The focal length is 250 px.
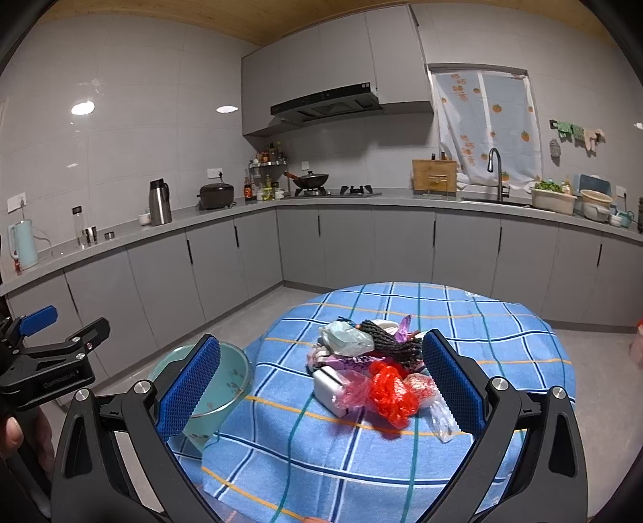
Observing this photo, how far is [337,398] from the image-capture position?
25.0cm

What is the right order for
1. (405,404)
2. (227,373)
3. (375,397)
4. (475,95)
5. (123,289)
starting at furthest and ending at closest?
(475,95) → (123,289) → (227,373) → (375,397) → (405,404)

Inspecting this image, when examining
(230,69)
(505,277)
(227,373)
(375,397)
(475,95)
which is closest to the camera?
(375,397)

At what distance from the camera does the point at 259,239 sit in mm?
1886

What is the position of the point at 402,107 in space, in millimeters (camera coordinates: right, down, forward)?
(640, -1193, 1546)

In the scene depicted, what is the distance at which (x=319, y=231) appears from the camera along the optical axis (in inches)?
72.85

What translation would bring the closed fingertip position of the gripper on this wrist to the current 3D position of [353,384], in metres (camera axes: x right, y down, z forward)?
(0.042, 0.109, 0.146)

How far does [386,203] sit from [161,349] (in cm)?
167.8

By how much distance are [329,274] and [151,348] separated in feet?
4.538

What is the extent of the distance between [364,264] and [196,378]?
5.558 ft

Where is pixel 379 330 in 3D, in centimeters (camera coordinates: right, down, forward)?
(9.5, 10.3, 36.8)

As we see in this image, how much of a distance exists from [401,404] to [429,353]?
0.190 m

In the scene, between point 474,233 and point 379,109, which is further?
point 379,109

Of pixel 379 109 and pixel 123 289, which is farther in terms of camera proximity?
pixel 379 109

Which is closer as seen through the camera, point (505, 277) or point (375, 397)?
point (375, 397)

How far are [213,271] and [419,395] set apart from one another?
5.009ft

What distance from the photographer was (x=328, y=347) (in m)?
0.373

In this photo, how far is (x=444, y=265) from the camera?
1434mm

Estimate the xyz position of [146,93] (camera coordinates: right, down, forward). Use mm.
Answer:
(-1360, -1351, 1246)

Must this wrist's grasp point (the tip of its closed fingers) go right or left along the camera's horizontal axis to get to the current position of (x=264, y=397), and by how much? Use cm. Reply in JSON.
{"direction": "left", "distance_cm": 8.0}

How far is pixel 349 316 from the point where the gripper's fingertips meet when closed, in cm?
43.5

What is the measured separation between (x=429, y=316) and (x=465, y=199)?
1.412 meters

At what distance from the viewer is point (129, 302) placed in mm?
1040

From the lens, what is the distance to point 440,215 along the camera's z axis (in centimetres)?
136.1

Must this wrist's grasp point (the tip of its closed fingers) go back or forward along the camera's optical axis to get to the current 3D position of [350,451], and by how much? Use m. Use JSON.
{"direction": "forward", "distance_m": 0.105}

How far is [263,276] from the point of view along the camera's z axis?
1980 millimetres

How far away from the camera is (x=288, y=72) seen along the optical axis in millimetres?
1745
